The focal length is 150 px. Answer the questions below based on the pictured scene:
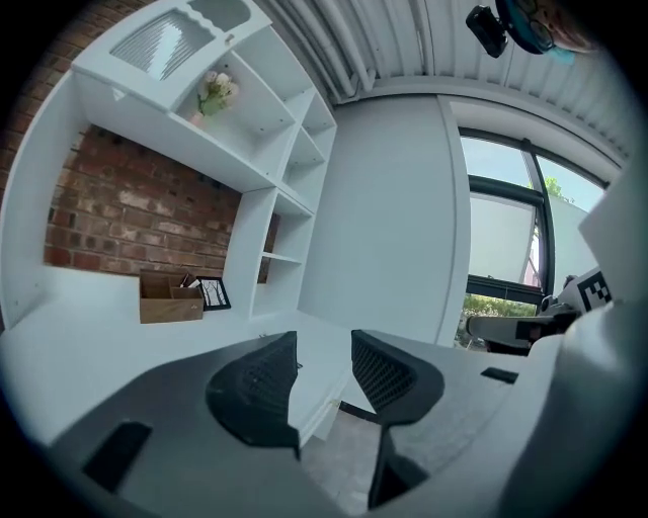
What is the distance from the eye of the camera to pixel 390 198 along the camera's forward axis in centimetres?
92.5

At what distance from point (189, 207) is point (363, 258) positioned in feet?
3.141

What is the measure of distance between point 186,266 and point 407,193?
4.149ft

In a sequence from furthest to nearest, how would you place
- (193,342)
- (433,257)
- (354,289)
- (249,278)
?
1. (354,289)
2. (433,257)
3. (249,278)
4. (193,342)

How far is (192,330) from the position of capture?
0.330 meters

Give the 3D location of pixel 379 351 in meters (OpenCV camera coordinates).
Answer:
(0.026, 0.044, 0.064)

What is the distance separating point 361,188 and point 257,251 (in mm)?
856

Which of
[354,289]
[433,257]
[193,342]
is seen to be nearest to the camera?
[193,342]

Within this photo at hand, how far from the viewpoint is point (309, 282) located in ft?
3.677

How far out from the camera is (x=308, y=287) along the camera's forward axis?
44.10 inches

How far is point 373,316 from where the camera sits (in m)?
0.890

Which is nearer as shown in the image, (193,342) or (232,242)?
(193,342)

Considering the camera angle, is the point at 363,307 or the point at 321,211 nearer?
the point at 363,307

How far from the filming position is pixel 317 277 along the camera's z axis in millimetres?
1095

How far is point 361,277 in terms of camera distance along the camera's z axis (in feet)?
3.123

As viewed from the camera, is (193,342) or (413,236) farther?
(413,236)

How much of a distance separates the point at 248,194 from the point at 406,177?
96.4 centimetres

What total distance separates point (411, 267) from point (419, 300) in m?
0.200

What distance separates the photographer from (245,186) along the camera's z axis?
565mm

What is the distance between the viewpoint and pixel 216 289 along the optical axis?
21.84 inches

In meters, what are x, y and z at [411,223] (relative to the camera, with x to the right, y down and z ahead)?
(0.528, -0.219, 0.852)

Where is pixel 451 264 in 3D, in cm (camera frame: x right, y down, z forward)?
(72.0, 3.3, 73.3)

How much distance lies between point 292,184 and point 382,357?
969mm
